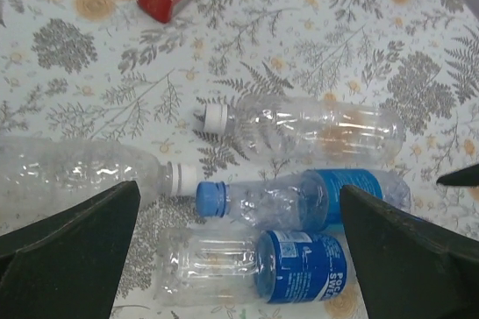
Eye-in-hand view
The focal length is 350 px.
Prompt: Consider the white cap at (216, 111). Is the blue label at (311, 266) to its right or its left in the image?
Response: right

Prompt: The Pocari bottle at (206, 266) is fixed in place; which horizontal direction should the blue label be shifted to reach it?
Response: left

Prompt: Would reaching the small bottle at (270, 126) require the gripper fingertips to move farther than 10 cm in a straight line? True or false?
Response: True.

Prompt: To reach the small bottle at (270, 126) in this image, which way should the blue label go vertically?
Response: up

